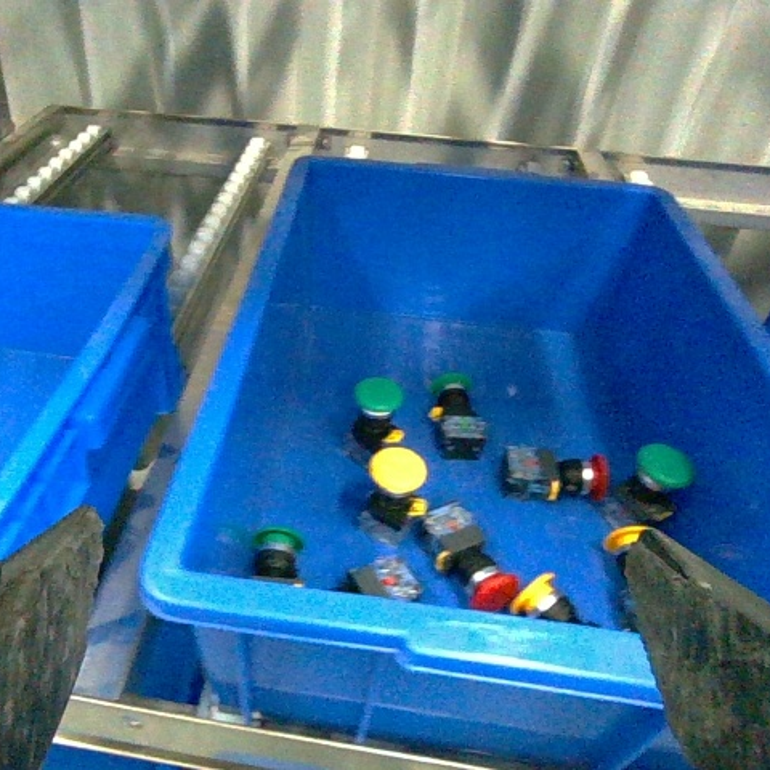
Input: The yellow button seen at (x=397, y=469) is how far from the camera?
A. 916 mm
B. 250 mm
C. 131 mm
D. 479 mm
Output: D
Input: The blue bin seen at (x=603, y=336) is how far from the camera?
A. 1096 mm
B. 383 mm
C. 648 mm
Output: C
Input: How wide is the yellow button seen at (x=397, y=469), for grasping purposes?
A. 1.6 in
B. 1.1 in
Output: A
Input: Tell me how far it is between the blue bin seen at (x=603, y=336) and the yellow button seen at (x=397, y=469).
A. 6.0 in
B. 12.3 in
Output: B
